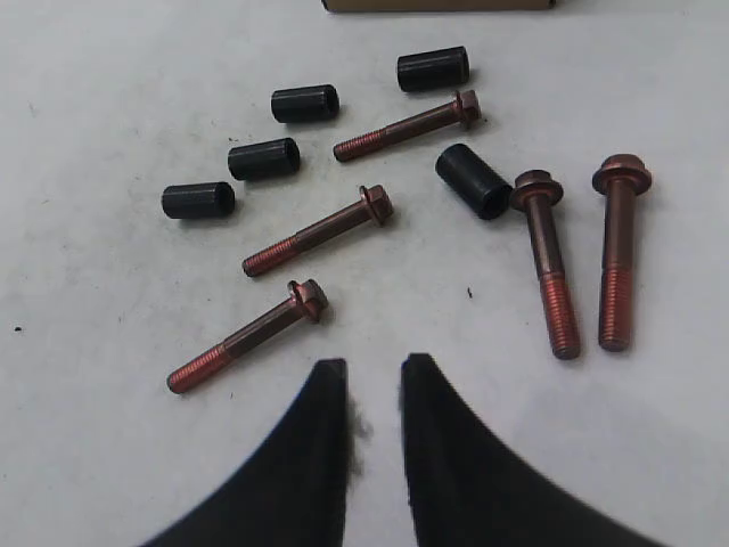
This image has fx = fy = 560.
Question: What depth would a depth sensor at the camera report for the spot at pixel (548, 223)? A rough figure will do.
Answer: Roughly 9 inches from the viewpoint.

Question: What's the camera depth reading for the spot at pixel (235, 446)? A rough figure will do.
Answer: Approximately 9 inches.

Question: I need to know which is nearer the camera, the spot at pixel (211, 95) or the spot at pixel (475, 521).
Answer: I'd say the spot at pixel (475, 521).

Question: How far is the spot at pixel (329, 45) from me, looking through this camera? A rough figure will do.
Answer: About 14 inches from the camera.

